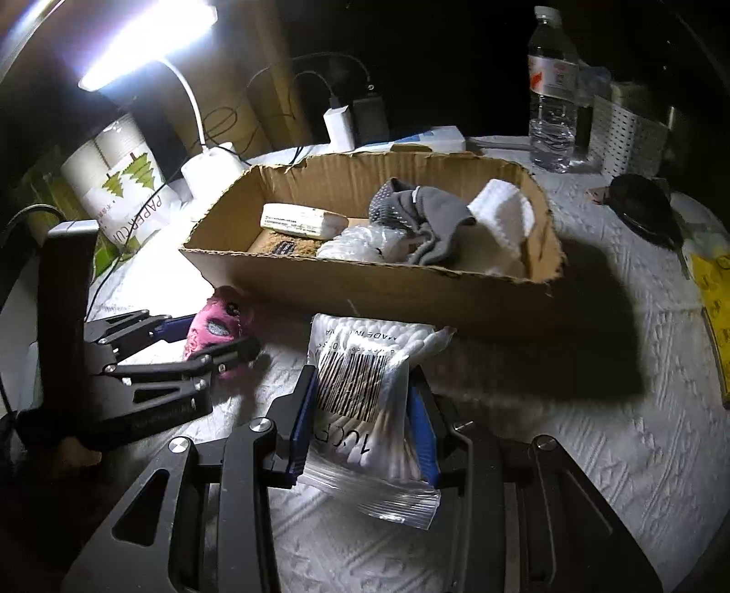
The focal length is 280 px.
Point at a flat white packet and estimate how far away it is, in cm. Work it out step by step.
Pixel: (301, 221)
Opposite edges: (301, 238), (306, 206)
Apparent size = sqrt((306 - 301)**2 + (238 - 206)**2) = 32 px
Physical size ~ 2.6 cm
Depth = focal length * physical size / apparent size = 280 * 2.6 / 32 = 22.8 cm
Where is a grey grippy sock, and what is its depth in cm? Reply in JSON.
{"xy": [424, 219], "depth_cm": 19.3}
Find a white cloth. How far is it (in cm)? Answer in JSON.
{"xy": [502, 215], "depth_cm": 16.3}
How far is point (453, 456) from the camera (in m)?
0.067
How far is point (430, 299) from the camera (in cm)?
14.0
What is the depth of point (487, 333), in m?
0.156
